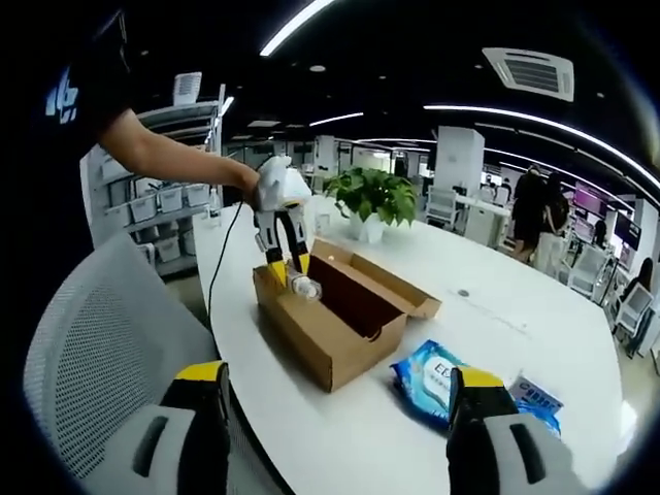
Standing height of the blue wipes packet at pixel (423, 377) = 4cm
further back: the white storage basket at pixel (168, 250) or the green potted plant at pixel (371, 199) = the white storage basket
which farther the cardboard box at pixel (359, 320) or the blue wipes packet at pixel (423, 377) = the cardboard box
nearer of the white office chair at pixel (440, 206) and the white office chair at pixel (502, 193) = the white office chair at pixel (440, 206)
